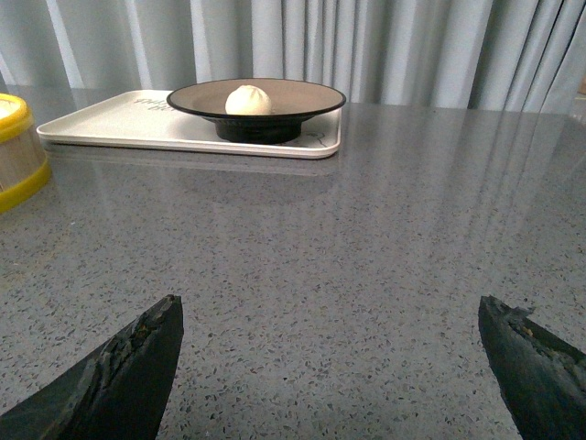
Relative to the hand, does the bun fall on the left or right?
Left.
What distance is the bun from the camera at? I need it in metres. Roughly is fine.
0.43 m.
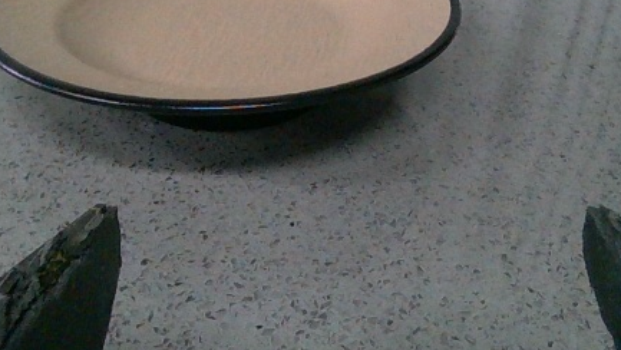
Relative to the hand, does the plate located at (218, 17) fall on the left or right?
Left.
What distance is the plate from the camera at? I need it in metres. Roughly is fine.
0.32 m.
